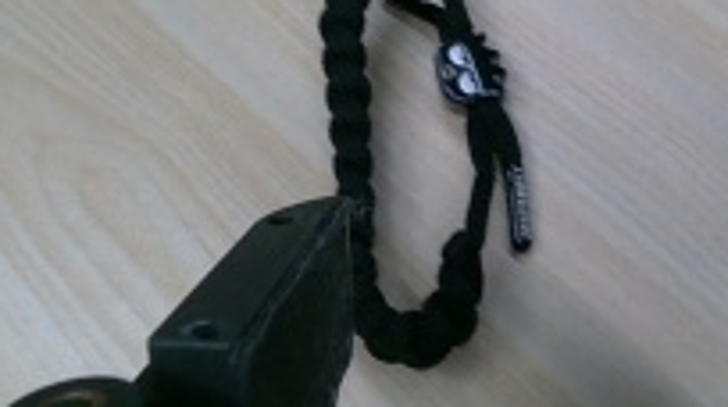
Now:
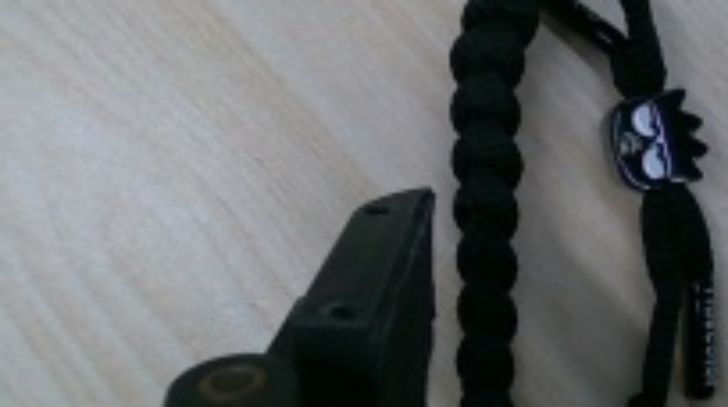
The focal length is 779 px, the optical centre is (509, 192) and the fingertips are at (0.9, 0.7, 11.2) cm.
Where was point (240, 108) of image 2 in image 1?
[181, 95]
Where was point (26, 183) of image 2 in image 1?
[25, 164]
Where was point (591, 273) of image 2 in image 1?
[435, 174]
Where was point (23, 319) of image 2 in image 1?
[18, 261]
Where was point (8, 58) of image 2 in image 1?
[17, 81]
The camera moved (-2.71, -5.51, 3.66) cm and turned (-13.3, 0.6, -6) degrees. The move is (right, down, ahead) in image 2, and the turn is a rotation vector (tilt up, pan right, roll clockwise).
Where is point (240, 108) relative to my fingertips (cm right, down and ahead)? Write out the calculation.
In image 1: (181, 95)
Lens distortion: small
Without the rotation = (181, 95) rotated by (13.3, -0.6, 6) degrees = (173, -136)
Disparity in y = -136 - 108 = -244 px
Pixels from centre = -136 - 192 = -328 px
Depth = (focal length · move down - pixels from centre · move ahead) / disparity = (779 · (-5.51) - (-328) · 3.66) / (-244) = (-4292.29 - (-1200.48)) / (-244) = -3091.81 / (-244) = 12.7 cm
Right of the camera = (x - centre x) · depth / focal length = (240 - 509) · 12.7 / 779 = -4.4 cm
Down from the camera = (y - centre y) · depth / focal length = (108 - 192) · 12.7 / 779 = -1.4 cm
Offset = (right, down, depth) - fingertips = (-4.4, -1.4, 12.7) - (0.9, 0.7, 11.2) = (-5.3, -2.1, 1.5) cm
Between the fingers? no
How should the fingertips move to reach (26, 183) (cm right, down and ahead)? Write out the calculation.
In image 1: (25, 164)
Lens distortion: small
Without the rotation = (25, 164) rotated by (13.3, -0.6, 6) degrees = (7, -77)
Disparity in y = -77 - 183 = -260 px
Pixels from centre = -77 - 192 = -269 px
Depth = (focal length · move down - pixels from centre · move ahead) / disparity = (779 · (-5.51) - (-269) · 3.66) / (-260) = (-4292.29 - (-984.54)) / (-260) = -3307.75 / (-260) = 12.7 cm
Right of the camera = (x - centre x) · depth / focal length = (26 - 509) · 12.7 / 779 = -7.9 cm
Down from the camera = (y - centre y) · depth / focal length = (183 - 192) · 12.7 / 779 = -0.1 cm
Offset = (right, down, depth) - fingertips = (-7.9, -0.1, 12.7) - (0.9, 0.7, 11.2) = (-8.8, -0.8, 1.5) cm
Between the fingers? no
